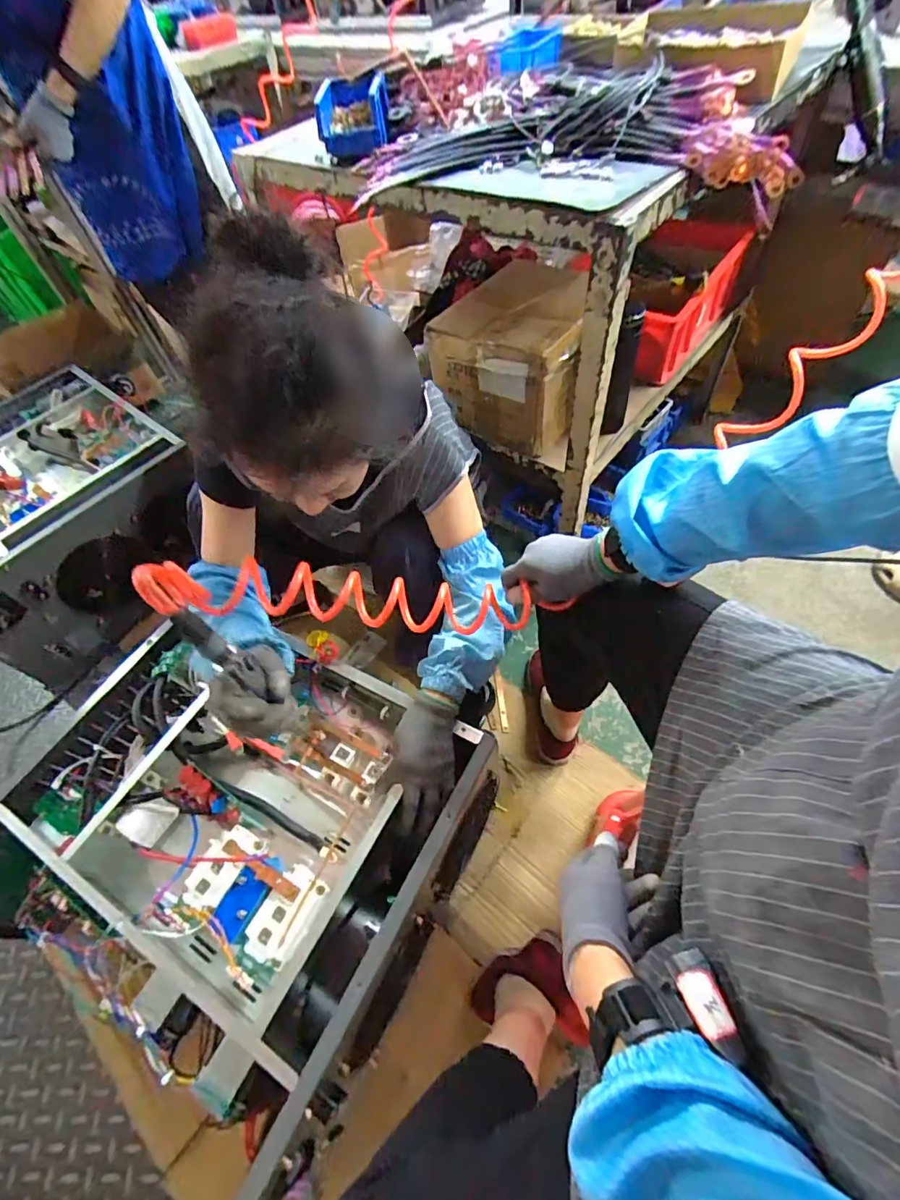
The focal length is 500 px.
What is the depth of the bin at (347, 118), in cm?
80.9
